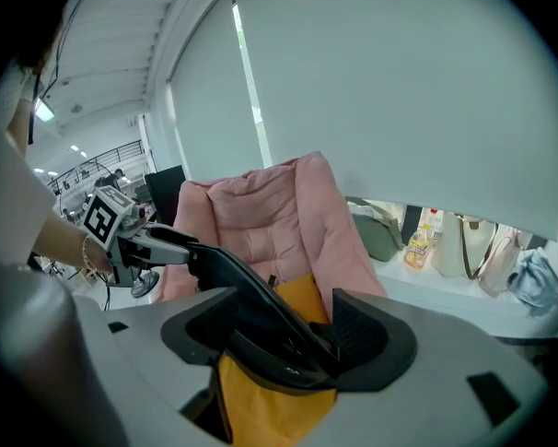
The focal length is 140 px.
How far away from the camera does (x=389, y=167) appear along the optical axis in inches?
18.20

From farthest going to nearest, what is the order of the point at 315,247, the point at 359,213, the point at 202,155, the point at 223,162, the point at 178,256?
the point at 202,155
the point at 223,162
the point at 359,213
the point at 315,247
the point at 178,256

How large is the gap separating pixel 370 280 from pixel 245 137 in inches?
42.18

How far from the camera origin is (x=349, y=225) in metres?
0.38

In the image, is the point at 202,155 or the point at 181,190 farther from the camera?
the point at 202,155

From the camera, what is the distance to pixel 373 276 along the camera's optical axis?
273mm

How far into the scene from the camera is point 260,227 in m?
0.58

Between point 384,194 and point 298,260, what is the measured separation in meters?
0.48

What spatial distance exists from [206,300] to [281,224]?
0.49 meters

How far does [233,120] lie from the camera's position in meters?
0.88

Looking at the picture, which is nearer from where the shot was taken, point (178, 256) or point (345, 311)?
point (345, 311)

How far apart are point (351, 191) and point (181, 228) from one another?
2.501 ft

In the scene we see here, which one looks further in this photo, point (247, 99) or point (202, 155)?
point (202, 155)

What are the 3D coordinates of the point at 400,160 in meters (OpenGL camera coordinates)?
(0.491, 0.254, -0.424)

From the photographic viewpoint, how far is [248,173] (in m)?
0.57

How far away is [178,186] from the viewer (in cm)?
122.7

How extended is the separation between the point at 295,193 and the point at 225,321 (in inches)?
20.49

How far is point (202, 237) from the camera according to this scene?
1.657 ft

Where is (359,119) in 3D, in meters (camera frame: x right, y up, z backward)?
(0.336, 0.438, -0.449)

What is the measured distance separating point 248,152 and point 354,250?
3.116 feet

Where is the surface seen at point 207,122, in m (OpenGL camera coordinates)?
(-0.692, 0.967, -1.077)

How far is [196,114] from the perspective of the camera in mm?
1133

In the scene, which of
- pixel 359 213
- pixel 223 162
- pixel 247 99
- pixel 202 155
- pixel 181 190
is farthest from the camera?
pixel 202 155
